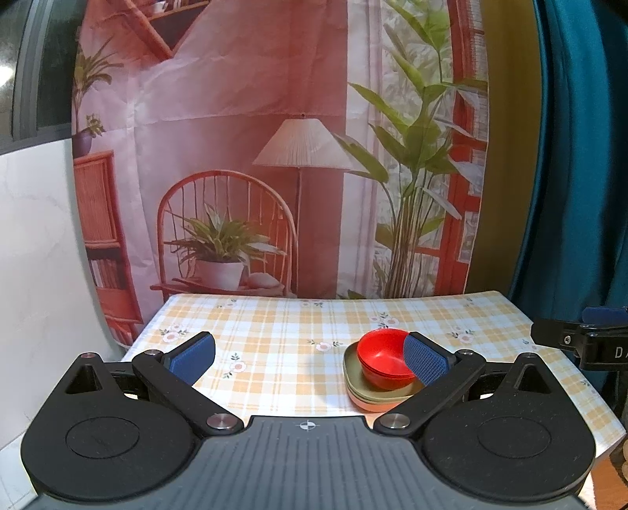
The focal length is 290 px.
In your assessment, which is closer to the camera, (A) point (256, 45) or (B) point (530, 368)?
(B) point (530, 368)

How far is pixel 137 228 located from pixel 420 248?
81.9 centimetres

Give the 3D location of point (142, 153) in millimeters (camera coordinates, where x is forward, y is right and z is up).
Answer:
(681, -459, 311)

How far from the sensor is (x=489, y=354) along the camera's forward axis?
508 mm

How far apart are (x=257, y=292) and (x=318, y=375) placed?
1.312ft

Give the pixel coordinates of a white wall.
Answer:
[39,255]

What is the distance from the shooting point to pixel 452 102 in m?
0.599

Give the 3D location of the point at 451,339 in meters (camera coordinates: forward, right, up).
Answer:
(0.567, 0.309, -0.162)

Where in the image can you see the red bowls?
(383, 363)

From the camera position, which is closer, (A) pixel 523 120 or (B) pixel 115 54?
(B) pixel 115 54

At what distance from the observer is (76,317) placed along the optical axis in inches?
34.48

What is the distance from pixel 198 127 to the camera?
0.657 metres

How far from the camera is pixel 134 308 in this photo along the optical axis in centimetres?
87.7

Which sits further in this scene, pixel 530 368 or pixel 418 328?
pixel 418 328

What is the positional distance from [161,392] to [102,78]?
3.189 feet

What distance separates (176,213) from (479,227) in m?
0.855

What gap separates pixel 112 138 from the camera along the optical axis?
658mm

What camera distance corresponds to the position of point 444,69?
0.566 m

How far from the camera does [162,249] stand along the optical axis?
796 mm
